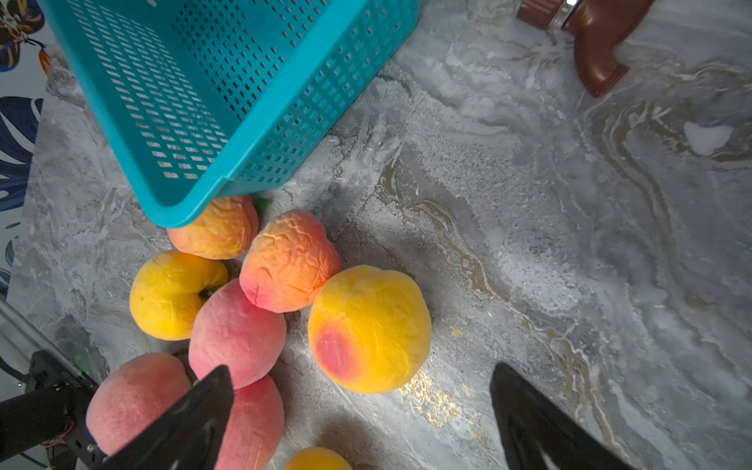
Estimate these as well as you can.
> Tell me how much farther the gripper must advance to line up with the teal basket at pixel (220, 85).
I'd say 26.4 centimeters.
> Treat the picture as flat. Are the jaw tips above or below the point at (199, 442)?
The jaw tips appear above the point at (199, 442) in the picture.
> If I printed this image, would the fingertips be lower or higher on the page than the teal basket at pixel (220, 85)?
In the image, the fingertips appear lower than the teal basket at pixel (220, 85).
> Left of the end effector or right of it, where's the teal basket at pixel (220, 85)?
Left, judging by the image.
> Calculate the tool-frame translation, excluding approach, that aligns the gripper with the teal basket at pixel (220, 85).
The alignment correction needed for the teal basket at pixel (220, 85) in the gripper frame is 16.2 centimeters left and 9.1 centimeters up.
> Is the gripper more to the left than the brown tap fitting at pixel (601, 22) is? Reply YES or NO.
YES
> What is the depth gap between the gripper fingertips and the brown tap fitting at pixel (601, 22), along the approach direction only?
The brown tap fitting at pixel (601, 22) is 13.0 centimeters ahead.
